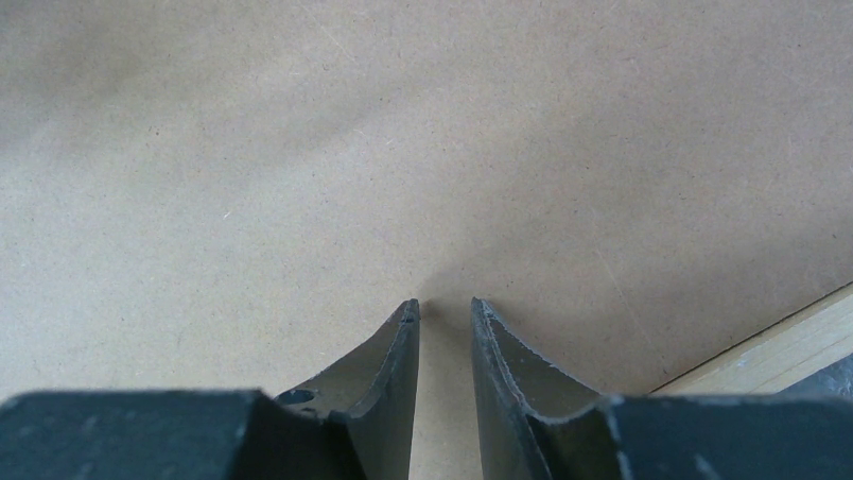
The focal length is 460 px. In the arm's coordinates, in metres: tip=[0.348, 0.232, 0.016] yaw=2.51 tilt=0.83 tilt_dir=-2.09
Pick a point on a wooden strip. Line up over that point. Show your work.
Wooden strip: at (851, 319)
Going straight down, the gripper lands at: (446, 305)
Offset right in the picture ≈ 0.122 m
Offset up in the picture ≈ -0.001 m
Picture right, in the arm's axes = (cos(yaw), sin(yaw)) = (cos(2.51), sin(2.51)) = (-0.807, 0.590)
Picture up, in the arm's axes = (-sin(yaw), cos(yaw)) = (-0.590, -0.807)
Move = offset right · picture right + offset up · picture up = 0.122 · (-0.807, 0.590) + (-0.001) · (-0.590, -0.807) = (-0.098, 0.073) m
Target = tip + move = (0.348, 0.232) + (-0.098, 0.073) = (0.250, 0.305) m
Distance to move = √((-0.098)² + 0.073²) = 0.122 m
Lined up to begin with (within 0.02 m)? 0.122 ≥ 0.02, so no
